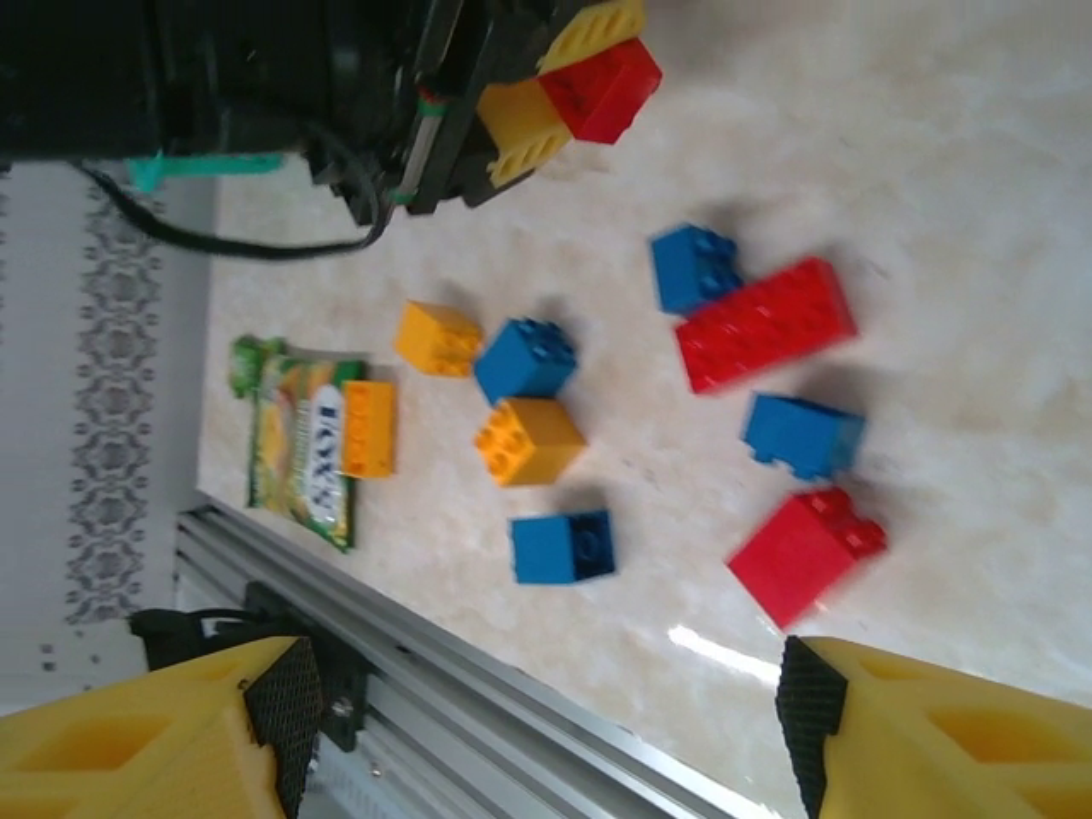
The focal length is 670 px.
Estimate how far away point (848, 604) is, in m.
0.25
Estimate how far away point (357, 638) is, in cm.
49.6
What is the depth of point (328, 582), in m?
0.54
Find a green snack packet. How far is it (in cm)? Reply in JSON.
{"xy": [306, 441], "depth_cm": 49.4}
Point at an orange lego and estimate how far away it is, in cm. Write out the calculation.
Pixel: (367, 425)
Edges: (367, 478), (371, 381)
Size in the image = √((371 − 367)² + (478 − 381)²) = 97 px
Physical size ≈ 6.4 cm
Depth = focal length × physical size ÷ size in the image = 670 × 6.4 ÷ 97 = 44.2 cm
